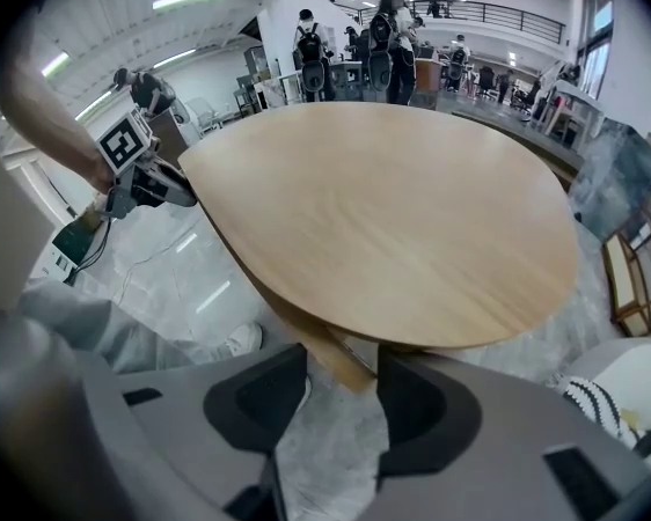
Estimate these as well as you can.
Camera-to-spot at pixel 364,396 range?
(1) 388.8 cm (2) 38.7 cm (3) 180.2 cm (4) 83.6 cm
2
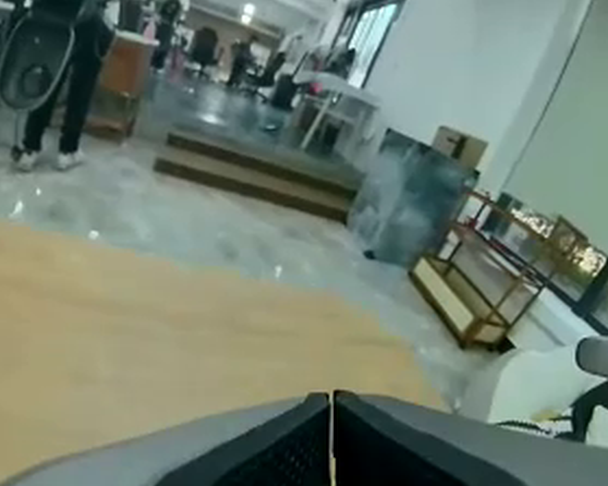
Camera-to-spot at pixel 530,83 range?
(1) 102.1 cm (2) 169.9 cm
2
